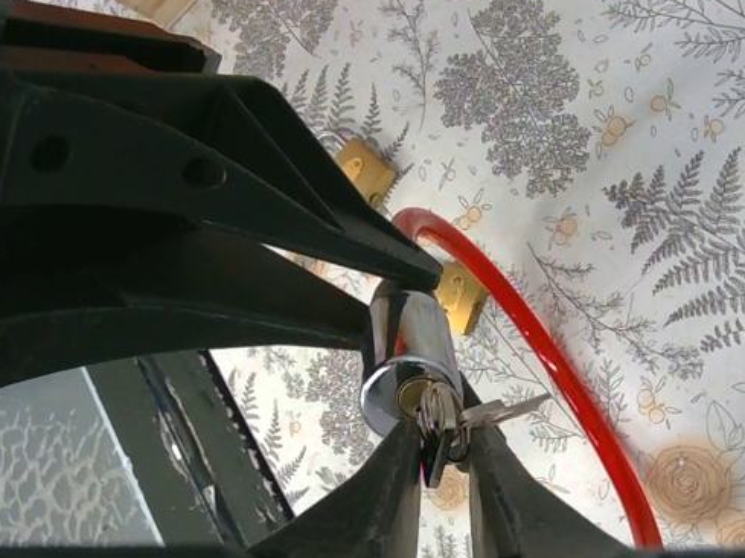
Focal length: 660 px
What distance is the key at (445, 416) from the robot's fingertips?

9 mm

